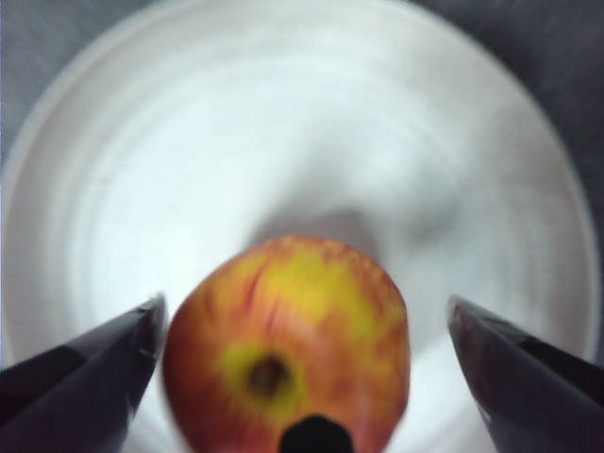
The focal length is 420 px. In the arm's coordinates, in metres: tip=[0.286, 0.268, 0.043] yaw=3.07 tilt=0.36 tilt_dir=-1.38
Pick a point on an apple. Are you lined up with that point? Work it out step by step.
Apple: at (293, 350)
Going straight down, the gripper lands at: (309, 307)
Offset right in the image ≈ 0.000 m
Offset up in the image ≈ -0.002 m
Image right, in the arm's axes = (cos(yaw), sin(yaw)) = (cos(3.07), sin(3.07)) = (-0.997, 0.072)
Image up, in the arm's axes = (-sin(yaw), cos(yaw)) = (-0.072, -0.997)
Move = offset right × image right + offset up × image up = 0.000 × (-0.997, 0.072) + (-0.002) × (-0.072, -0.997) = (0.000, 0.002) m
New position = tip + move = (0.286, 0.268) + (0.000, 0.002) = (0.286, 0.270) m
Distance to move = √(0.000² + 0.002²) = 0.002 m
Lined up (within 0.02 m)? 0.002 < 0.02, so yes
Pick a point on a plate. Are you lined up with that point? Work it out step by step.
Plate: at (284, 113)
Going straight down, the gripper lands at: (309, 307)
Offset right in the image ≈ -0.012 m
Offset up in the image ≈ 0.066 m
Image right, in the arm's axes = (cos(yaw), sin(yaw)) = (cos(3.07), sin(3.07)) = (-0.997, 0.072)
Image up, in the arm's axes = (-sin(yaw), cos(yaw)) = (-0.072, -0.997)
Move = offset right × image right + offset up × image up = -0.012 × (-0.997, 0.072) + 0.066 × (-0.072, -0.997) = (0.007, -0.067) m
New position = tip + move = (0.286, 0.268) + (0.007, -0.067) = (0.293, 0.201) m
Distance to move = √(0.007² + (-0.067)²) = 0.067 m
Lined up (within 0.02 m)? 0.067 ≥ 0.02, so no
